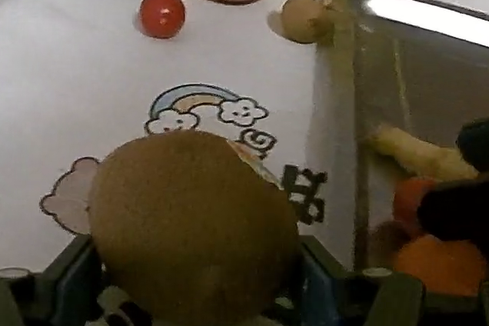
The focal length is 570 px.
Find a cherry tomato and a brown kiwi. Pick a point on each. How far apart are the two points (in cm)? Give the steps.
Cherry tomato: at (161, 15), depth ≈ 29.2 cm
Brown kiwi: at (191, 230), depth ≈ 13.0 cm
Offset in the image plane ≈ 7.8 cm
Depth offset = 29.2 − 13.0 = 16.2 cm
Straight-line distance = √(offset in the image plane² + depth offset²) = √(7.8² + 16.2²) = 18.0 cm
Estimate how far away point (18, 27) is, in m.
0.29
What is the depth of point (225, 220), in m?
0.13
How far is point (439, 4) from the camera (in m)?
0.37
